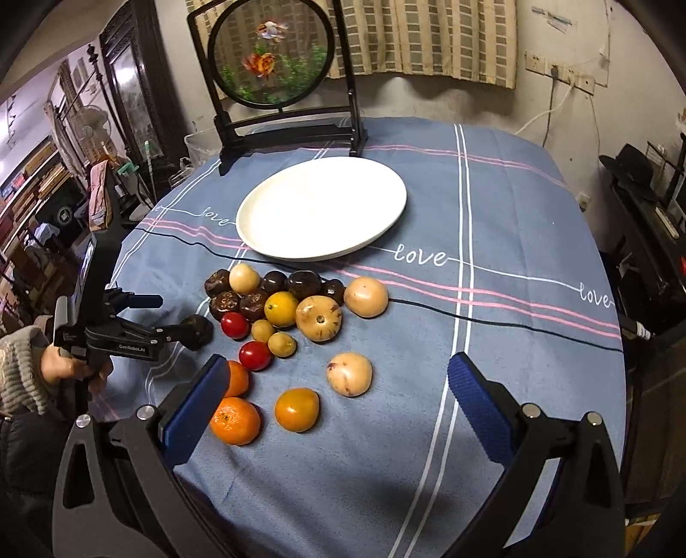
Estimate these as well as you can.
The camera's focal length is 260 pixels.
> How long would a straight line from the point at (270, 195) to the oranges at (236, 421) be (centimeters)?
36.7 cm
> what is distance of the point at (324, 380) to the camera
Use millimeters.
237 mm
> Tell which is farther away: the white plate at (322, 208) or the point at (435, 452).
the white plate at (322, 208)
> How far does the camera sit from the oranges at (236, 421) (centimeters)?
19.0 cm
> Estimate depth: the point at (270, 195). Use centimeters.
43.6 cm
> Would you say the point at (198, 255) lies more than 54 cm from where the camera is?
no
